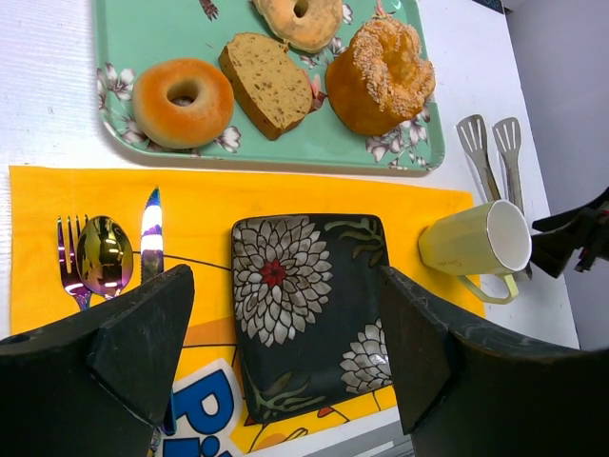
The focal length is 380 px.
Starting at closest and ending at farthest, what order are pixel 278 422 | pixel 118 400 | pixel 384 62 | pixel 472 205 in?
pixel 118 400, pixel 278 422, pixel 384 62, pixel 472 205

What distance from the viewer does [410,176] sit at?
0.517 meters

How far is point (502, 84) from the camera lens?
2.257 ft

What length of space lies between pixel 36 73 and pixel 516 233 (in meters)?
0.511

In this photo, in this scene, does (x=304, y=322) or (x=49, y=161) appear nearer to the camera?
(x=49, y=161)

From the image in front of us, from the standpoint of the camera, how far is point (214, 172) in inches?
14.69

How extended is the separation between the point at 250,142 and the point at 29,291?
0.242 meters

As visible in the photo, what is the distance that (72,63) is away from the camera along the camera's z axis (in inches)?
13.11

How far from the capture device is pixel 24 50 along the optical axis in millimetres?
316

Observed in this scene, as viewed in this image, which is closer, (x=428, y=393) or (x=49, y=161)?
(x=428, y=393)

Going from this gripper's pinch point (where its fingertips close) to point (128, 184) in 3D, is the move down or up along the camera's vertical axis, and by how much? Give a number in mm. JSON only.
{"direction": "up", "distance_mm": 60}

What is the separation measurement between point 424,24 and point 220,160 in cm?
44.8

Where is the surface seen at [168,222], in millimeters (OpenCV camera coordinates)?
(-119, -9, 345)

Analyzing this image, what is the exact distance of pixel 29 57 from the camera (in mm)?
317

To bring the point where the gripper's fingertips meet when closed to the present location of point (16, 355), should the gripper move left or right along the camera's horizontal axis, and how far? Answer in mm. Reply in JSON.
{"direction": "left", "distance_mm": 36}

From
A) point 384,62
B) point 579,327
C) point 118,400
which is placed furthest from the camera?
point 579,327

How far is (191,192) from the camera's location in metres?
0.359

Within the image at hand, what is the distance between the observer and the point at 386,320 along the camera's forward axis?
13.5 cm

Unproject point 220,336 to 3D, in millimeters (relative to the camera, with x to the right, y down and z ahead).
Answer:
(-72, 98, 349)

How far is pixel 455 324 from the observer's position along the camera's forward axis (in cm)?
8.7

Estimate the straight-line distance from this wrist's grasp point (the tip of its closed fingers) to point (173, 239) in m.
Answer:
0.223

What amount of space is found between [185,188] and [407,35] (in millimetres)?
312

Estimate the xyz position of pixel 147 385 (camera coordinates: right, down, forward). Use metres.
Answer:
(-0.042, 0.043, 0.103)

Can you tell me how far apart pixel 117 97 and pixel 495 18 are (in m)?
0.731

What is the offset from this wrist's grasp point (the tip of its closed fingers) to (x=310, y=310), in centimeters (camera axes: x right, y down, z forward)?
(1.9, 6.6, 24.4)

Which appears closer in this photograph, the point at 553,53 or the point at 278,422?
the point at 278,422

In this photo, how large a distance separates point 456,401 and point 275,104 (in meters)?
0.369
